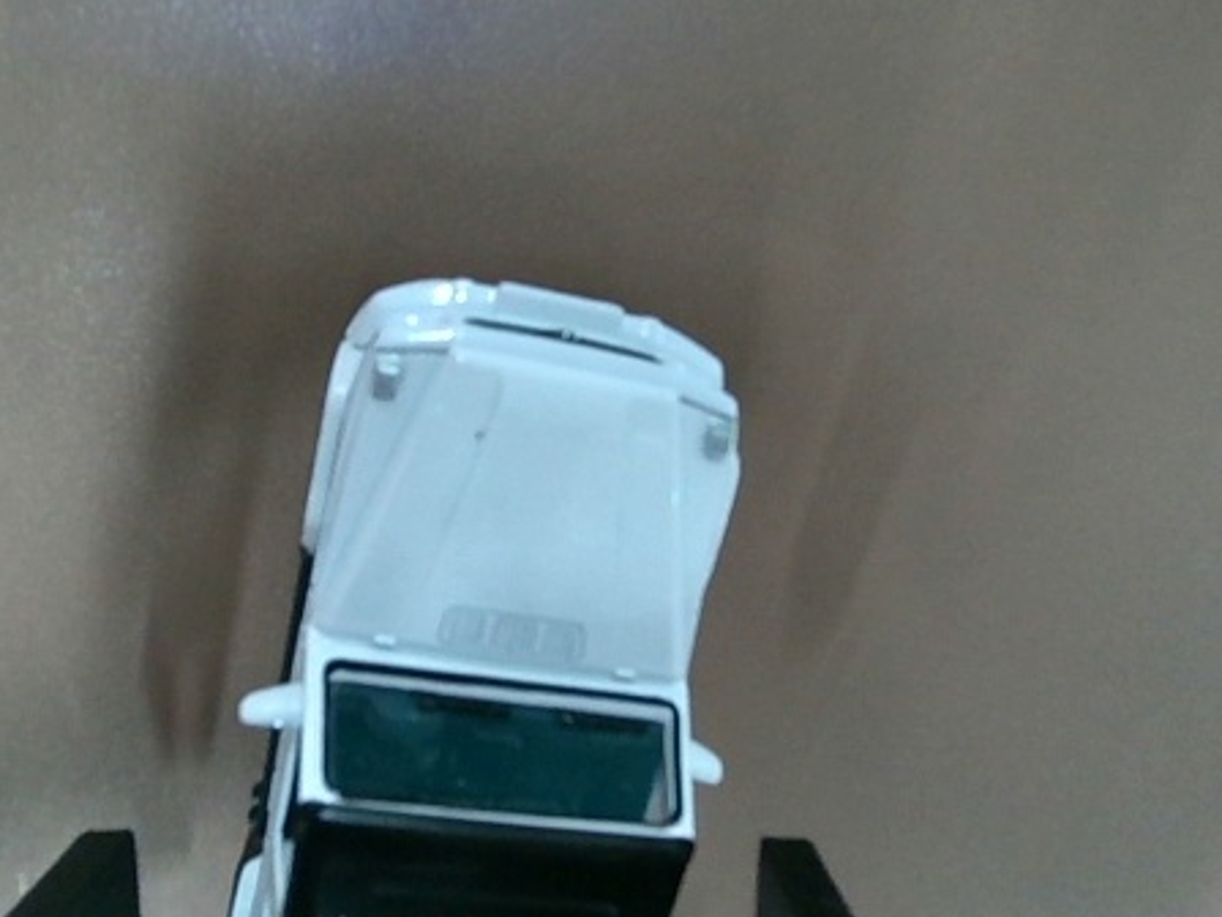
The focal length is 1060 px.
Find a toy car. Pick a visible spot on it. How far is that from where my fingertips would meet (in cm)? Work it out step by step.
Where the fingertips would meet: pixel (458, 866), depth ~ 16.4 cm
Toy car: pixel (475, 817), depth ~ 11.0 cm
Ahead = object depth - fingertip depth = 11.0 - 16.4 = -5.4 cm
Right of the fingertips ~ 0.5 cm
Down from the fingertips ~ -2.5 cm
Total distance = sqrt(ahead**2 + right**2 + down**2) = sqrt((-5.4)**2 + 0.5**2 + (-2.5)**2) = 6.0 cm
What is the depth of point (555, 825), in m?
0.111
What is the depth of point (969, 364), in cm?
15.6
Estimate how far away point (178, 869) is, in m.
0.163
